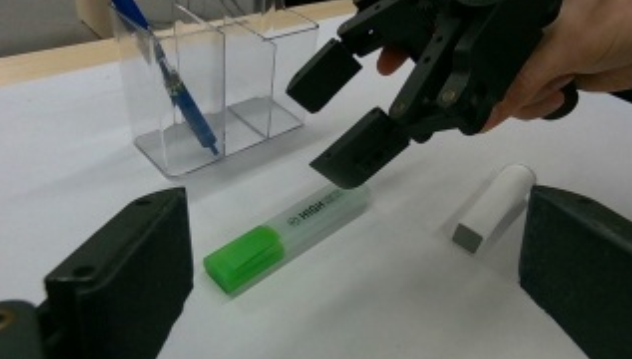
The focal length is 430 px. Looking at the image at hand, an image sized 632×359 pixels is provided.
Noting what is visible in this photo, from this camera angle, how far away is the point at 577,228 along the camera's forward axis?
7.8cm

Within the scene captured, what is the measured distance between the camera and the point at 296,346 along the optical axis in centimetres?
21.5

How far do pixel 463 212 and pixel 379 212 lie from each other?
63mm

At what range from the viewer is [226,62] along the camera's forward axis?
0.270 meters

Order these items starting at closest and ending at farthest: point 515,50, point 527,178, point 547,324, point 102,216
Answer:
point 515,50, point 547,324, point 102,216, point 527,178

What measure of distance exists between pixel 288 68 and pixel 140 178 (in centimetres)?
12.7

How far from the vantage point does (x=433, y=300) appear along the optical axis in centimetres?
24.6

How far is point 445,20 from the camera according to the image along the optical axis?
0.178 metres

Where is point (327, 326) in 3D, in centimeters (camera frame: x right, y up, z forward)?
(0.6, -7.6, 22.6)

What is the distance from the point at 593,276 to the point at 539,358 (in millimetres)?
183

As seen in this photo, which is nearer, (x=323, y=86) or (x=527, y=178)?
(x=323, y=86)

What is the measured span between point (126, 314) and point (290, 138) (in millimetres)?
288

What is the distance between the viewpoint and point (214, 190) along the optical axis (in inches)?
11.57

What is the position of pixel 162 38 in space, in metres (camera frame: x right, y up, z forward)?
(-0.082, 0.076, 0.233)

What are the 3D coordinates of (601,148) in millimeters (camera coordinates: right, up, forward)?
(270, 29, 402)

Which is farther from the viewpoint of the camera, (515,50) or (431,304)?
(431,304)

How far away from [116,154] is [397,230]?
0.667 feet

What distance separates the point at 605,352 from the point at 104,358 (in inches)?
3.26

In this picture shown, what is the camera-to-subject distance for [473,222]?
0.888 ft

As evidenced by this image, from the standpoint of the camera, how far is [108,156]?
0.306 m

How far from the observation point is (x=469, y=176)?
0.343 meters

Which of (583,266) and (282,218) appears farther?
(282,218)

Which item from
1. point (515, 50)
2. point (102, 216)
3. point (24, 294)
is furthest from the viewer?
point (102, 216)
